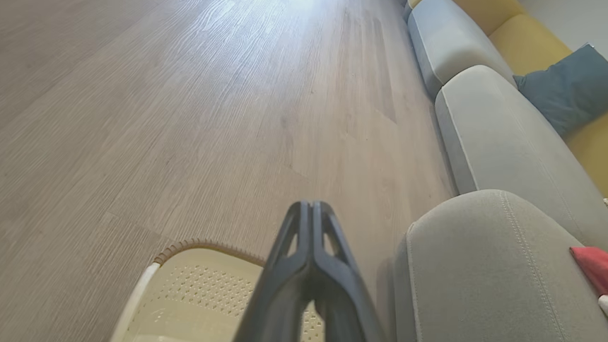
Prompt: At what distance from the camera does pixel (429, 44) appear? (in centimetres) Digits only.
Response: 203.3

Prompt: How much further from the lens than pixel (553, 253) is pixel (336, 104)? (in centimetres) Digits only.
Response: 64.8

Prompt: I want the one farther from the camera, pixel (292, 44) or the basket located at (203, 282).
Response: pixel (292, 44)

Prompt: Let me know the depth of pixel (294, 41). (in centimetres) Digits only.
Response: 127.8

Prompt: distance from camera to pixel (249, 167)? (in centimetres) Digits only.
Response: 77.1

Prompt: Could you work out the distance between pixel (249, 167) and the basket located at (203, 282)? (in centimetres) Digits only.
Response: 34.7

Prompt: How much distance lies between pixel (292, 44) and pixel (429, 44), point to point? (in centimetres) Digits only.
Response: 114.6

Prompt: Tell me the distance between the camera and pixel (511, 280). (in centimetres) Digits only.
Response: 52.1

